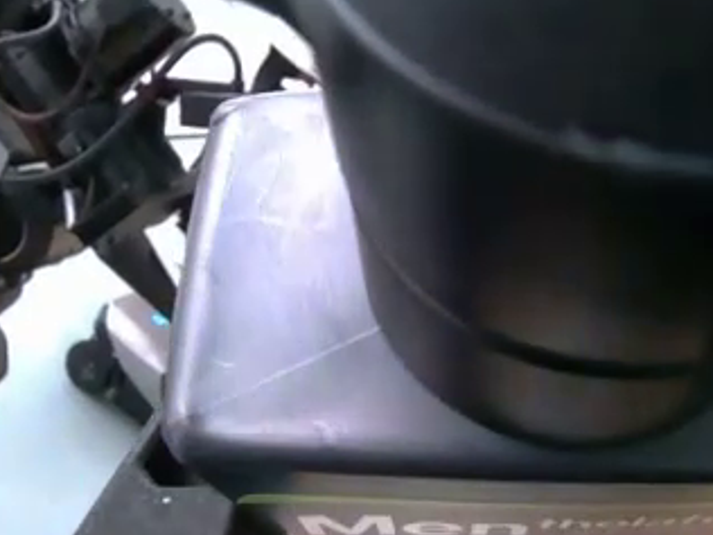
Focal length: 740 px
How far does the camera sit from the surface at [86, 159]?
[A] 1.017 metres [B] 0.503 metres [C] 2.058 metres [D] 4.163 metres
[B] 0.503 metres
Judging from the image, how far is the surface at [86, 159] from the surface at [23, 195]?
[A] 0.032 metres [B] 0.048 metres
[B] 0.048 metres
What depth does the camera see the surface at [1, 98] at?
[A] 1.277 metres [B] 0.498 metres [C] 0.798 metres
[B] 0.498 metres
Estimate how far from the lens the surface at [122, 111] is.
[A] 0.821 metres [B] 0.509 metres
[B] 0.509 metres
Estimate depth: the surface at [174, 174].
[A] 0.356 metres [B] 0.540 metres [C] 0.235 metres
[B] 0.540 metres
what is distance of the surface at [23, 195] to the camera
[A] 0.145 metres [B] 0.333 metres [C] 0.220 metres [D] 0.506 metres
[D] 0.506 metres
